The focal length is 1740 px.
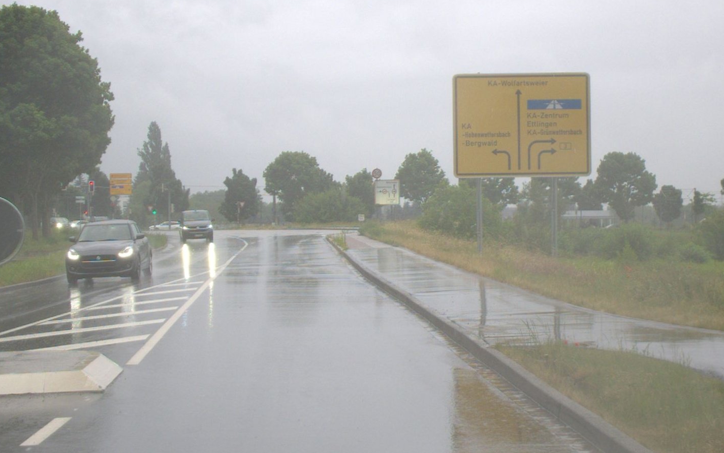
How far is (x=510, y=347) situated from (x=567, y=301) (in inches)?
333

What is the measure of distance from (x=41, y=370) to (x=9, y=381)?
99 cm

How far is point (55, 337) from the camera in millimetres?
22132

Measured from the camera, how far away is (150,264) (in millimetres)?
42255

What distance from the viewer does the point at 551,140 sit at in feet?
150

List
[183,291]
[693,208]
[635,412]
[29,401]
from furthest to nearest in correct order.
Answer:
[693,208] → [183,291] → [29,401] → [635,412]

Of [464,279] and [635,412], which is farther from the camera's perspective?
[464,279]

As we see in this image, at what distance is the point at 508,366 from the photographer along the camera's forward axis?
16.8 meters

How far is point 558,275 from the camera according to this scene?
31948 millimetres

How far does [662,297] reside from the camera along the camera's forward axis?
78.5 feet

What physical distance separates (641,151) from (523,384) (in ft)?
101

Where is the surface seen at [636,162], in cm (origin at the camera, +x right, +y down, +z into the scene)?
(718, -165, 4563)

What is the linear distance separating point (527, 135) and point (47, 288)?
13.4 meters

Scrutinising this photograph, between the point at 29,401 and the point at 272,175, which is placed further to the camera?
the point at 272,175

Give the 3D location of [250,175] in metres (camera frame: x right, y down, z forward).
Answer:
(-2.95, -1.35, 45.94)

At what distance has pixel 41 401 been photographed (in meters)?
14.4

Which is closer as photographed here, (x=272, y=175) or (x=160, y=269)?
(x=160, y=269)

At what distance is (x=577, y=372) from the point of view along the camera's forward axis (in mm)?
15246

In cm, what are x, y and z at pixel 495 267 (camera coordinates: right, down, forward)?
(271, 84, 3556)

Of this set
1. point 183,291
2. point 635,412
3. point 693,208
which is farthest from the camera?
point 693,208

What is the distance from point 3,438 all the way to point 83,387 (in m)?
0.78

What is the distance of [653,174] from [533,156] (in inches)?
124

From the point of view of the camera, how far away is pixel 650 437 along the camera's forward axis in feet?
38.0
